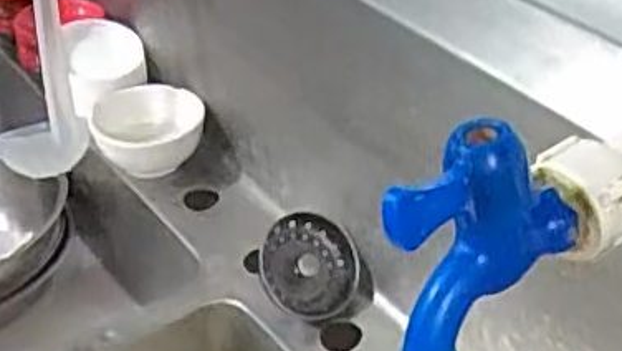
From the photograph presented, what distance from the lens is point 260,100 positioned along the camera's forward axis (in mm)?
790

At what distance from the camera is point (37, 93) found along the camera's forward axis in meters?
1.044

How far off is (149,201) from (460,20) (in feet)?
1.259

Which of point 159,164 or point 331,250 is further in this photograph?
point 159,164

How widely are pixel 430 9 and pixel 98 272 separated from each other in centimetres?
53.4

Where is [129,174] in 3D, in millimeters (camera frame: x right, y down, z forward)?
(-156, -1, 847)

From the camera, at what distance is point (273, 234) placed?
2.338ft

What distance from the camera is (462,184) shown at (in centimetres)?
30.4

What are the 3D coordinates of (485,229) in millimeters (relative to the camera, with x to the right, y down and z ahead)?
(57, 18, 317)

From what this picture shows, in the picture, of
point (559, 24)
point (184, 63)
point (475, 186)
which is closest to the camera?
point (475, 186)

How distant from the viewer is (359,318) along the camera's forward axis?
0.714 metres

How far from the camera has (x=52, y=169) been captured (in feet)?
2.870

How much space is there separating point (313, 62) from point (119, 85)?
0.230 metres

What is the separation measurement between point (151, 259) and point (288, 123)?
28.3 centimetres

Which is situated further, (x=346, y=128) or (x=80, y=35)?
(x=80, y=35)

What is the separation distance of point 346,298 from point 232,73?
0.222 m

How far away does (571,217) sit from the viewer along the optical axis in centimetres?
34.3

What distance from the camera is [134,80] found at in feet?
2.891

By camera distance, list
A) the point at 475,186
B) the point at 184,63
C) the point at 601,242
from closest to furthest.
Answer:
1. the point at 475,186
2. the point at 601,242
3. the point at 184,63

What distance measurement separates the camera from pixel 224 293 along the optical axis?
74.9cm

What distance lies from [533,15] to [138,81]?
1.455 feet

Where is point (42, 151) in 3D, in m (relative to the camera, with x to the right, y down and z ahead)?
(-0.237, -0.021, 0.867)

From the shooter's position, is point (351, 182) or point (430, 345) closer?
point (430, 345)
